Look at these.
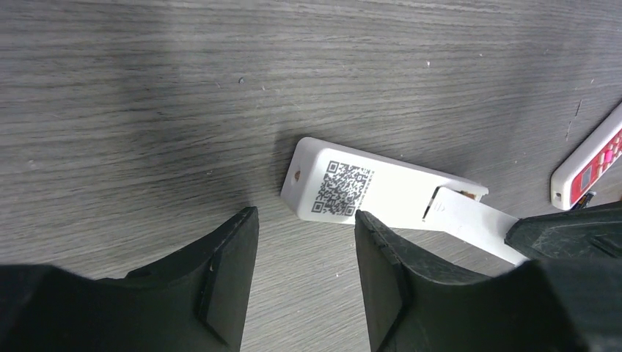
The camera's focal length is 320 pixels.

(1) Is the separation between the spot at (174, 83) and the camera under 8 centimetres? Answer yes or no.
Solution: No
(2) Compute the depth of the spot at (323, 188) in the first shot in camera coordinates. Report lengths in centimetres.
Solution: Approximately 14.2 centimetres
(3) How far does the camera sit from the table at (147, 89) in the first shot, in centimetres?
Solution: Approximately 11.2 centimetres
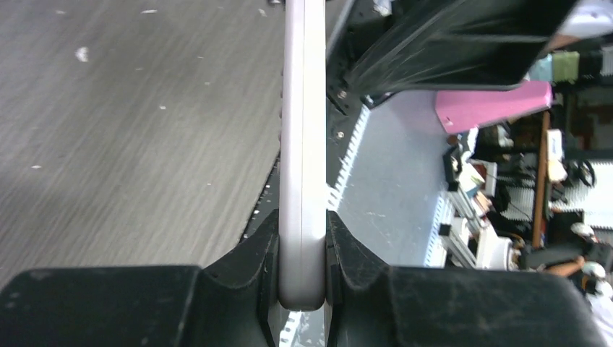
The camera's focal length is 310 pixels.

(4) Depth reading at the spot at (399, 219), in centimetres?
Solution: Approximately 57.8 centimetres
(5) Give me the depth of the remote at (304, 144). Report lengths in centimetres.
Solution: Approximately 11.1 centimetres
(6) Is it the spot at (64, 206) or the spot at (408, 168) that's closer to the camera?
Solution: The spot at (64, 206)
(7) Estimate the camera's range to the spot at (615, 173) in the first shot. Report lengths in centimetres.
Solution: Approximately 40.1 centimetres
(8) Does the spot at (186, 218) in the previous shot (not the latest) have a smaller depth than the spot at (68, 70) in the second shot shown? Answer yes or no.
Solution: Yes
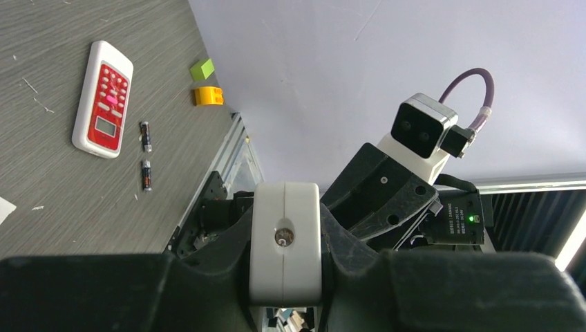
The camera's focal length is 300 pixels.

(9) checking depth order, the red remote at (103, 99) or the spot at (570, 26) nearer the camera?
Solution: The red remote at (103, 99)
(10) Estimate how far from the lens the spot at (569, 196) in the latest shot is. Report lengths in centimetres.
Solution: Approximately 296.8 centimetres
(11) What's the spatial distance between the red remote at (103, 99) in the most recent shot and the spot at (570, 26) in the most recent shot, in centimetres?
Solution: Approximately 78.6 centimetres
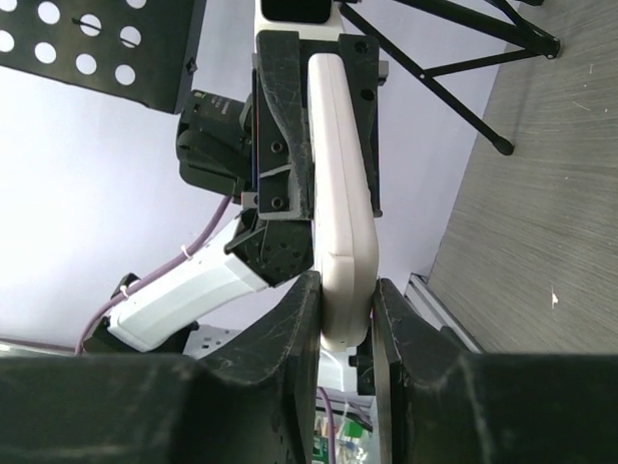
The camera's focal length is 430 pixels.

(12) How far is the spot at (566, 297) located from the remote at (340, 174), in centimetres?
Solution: Approximately 34.1 centimetres
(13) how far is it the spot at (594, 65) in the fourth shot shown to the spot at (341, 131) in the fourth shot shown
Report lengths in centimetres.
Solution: Approximately 40.9 centimetres
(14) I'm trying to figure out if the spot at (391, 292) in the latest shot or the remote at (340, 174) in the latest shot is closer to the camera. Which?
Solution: The spot at (391, 292) in the latest shot
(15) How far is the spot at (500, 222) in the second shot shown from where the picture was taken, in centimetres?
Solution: Approximately 328.0 centimetres
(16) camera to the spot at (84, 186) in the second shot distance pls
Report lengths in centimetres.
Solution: Approximately 21.9 centimetres
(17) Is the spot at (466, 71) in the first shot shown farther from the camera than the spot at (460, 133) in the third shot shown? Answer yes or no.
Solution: No
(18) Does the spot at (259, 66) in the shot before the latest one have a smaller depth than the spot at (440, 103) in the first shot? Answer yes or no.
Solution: No
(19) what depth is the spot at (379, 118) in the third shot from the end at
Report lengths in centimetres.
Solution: Approximately 51.9 centimetres
